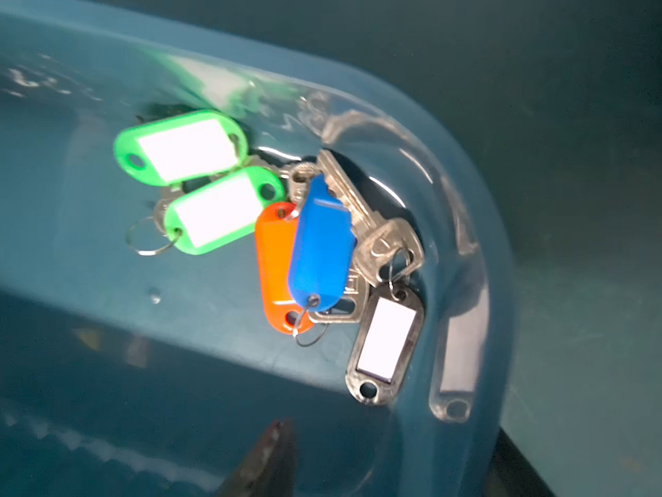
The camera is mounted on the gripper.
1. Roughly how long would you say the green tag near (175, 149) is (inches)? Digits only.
1.9
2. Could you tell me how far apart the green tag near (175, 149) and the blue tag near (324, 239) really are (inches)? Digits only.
2.4
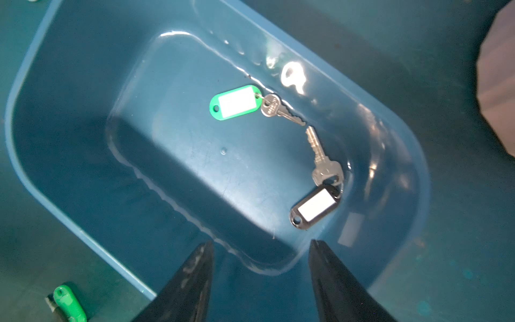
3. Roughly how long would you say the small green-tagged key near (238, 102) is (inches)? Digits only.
1.9
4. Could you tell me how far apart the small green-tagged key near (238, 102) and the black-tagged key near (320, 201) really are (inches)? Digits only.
4.3
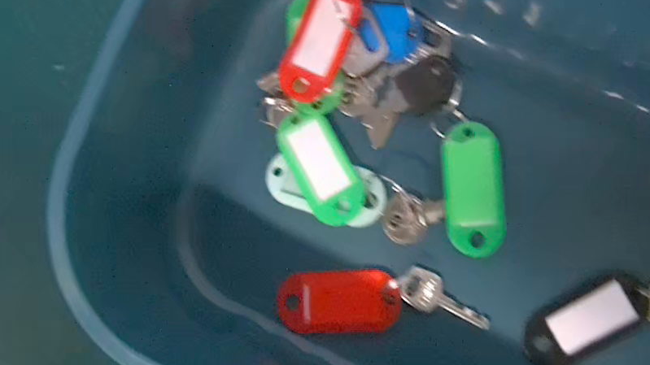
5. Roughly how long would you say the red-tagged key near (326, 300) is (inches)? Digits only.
2.0
